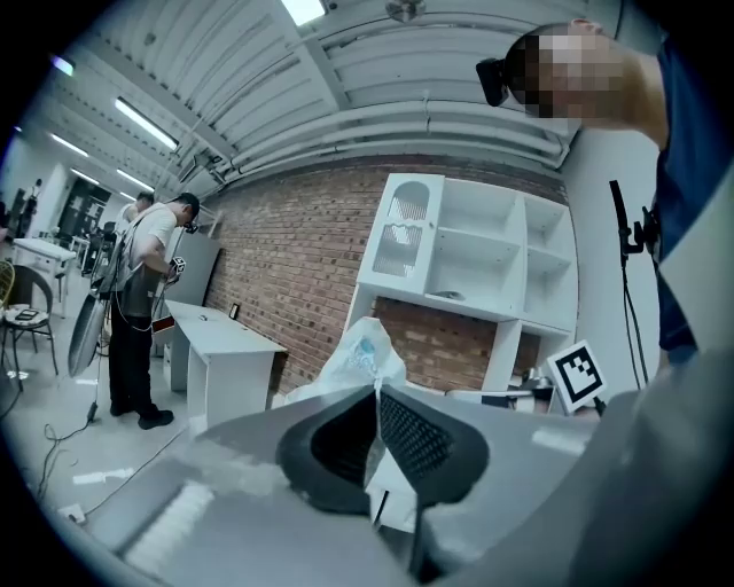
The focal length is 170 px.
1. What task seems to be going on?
Gripping a plastic bag
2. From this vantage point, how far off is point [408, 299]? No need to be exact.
85 cm
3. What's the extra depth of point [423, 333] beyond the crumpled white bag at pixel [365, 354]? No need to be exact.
81 cm
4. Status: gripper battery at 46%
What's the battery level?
The gripper battery is at 46%.
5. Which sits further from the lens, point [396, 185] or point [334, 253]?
point [334, 253]
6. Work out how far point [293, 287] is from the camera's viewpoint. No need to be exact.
123 cm
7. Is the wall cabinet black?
No, it's white.
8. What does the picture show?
A gripper's dark jaws are at a pale plastic bag in a room with a brick wall, white furniture and several people, one of them close by on the right.
